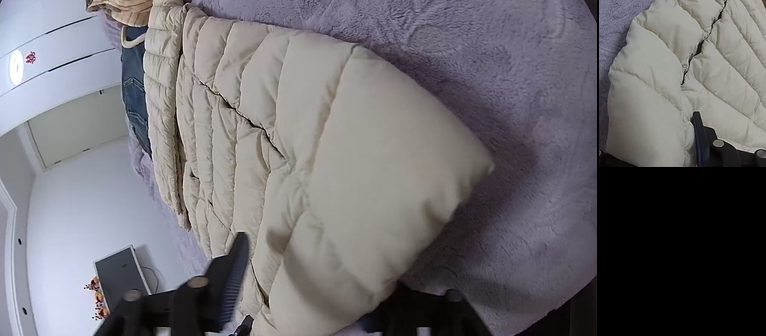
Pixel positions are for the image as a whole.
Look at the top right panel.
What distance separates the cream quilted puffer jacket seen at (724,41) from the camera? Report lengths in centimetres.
The camera is 13.9 cm from the cream quilted puffer jacket seen at (724,41).
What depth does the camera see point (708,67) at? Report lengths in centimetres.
Its depth is about 13.1 cm.
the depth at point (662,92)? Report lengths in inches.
About 3.3 in from the camera.
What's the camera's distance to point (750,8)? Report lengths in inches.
Estimated at 6.6 in.
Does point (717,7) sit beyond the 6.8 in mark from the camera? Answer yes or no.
no
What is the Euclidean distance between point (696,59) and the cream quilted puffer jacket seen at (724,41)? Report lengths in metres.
It comes to 0.044 m.
